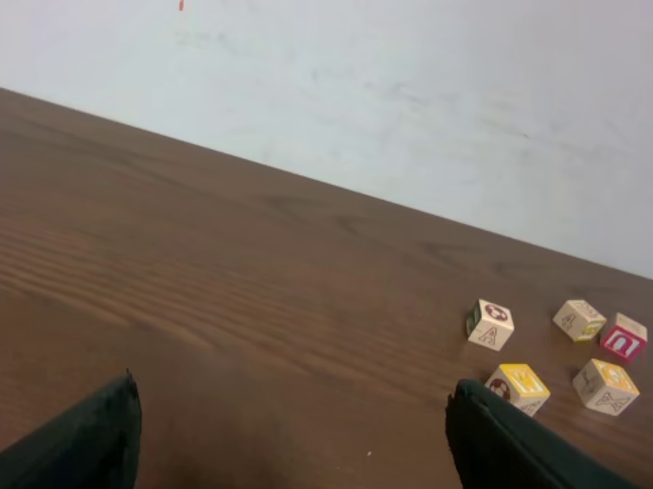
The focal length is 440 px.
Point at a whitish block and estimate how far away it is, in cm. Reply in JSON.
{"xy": [606, 387], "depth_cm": 35.5}
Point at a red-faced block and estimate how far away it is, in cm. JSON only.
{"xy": [623, 334], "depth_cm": 43.3}
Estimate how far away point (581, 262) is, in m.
0.613
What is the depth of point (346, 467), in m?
0.270
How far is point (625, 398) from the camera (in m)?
0.356
